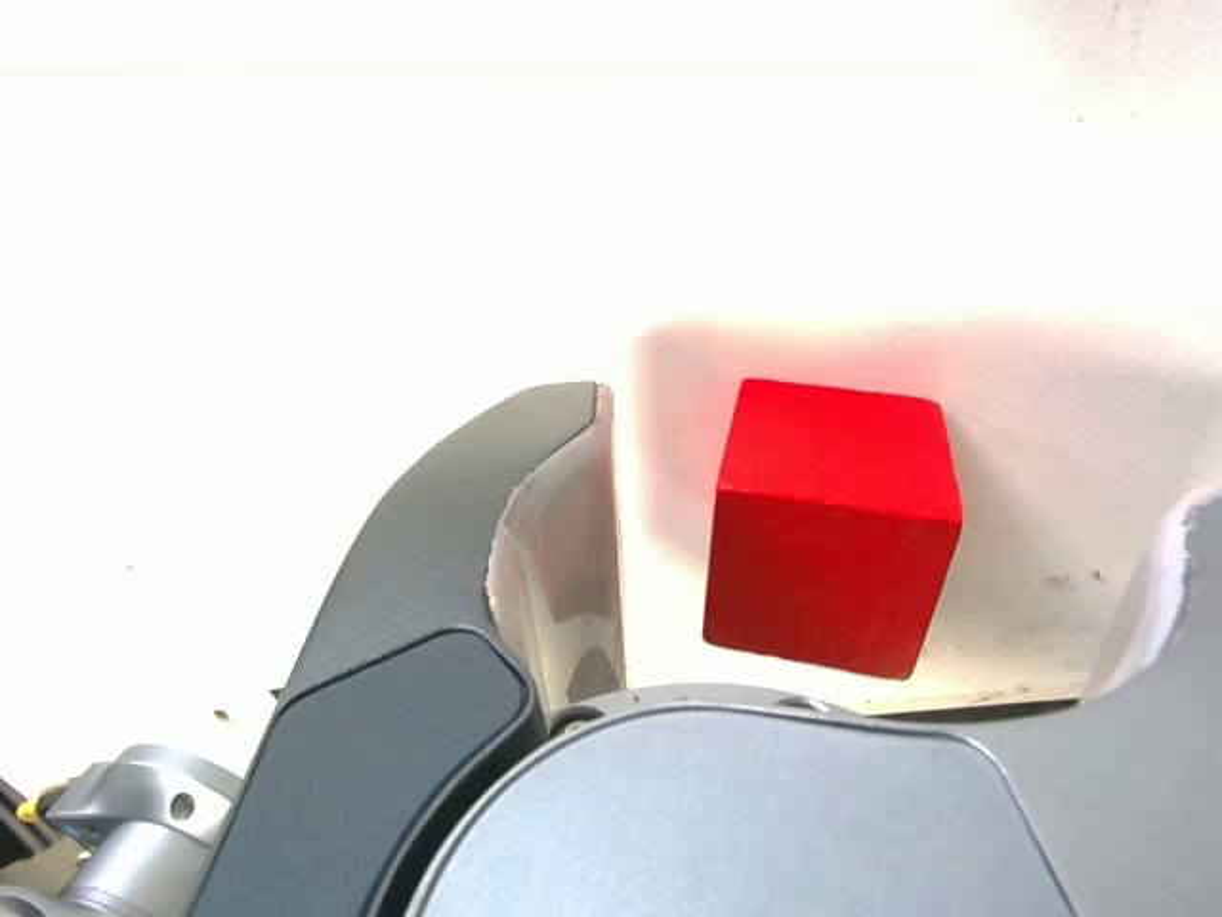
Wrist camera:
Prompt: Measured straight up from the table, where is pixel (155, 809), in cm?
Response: 2.2 centimeters

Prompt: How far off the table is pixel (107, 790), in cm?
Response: 1.9 centimeters

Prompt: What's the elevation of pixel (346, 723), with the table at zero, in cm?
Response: 10.9 centimeters

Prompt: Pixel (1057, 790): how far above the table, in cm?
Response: 10.4 centimeters

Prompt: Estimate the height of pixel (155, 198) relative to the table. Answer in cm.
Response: 0.0 centimeters

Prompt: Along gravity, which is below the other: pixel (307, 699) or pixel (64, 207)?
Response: pixel (64, 207)

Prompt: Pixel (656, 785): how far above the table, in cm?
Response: 11.1 centimeters

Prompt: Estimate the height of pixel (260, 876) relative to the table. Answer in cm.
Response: 12.2 centimeters

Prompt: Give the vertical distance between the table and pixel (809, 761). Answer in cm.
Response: 10.6 centimeters

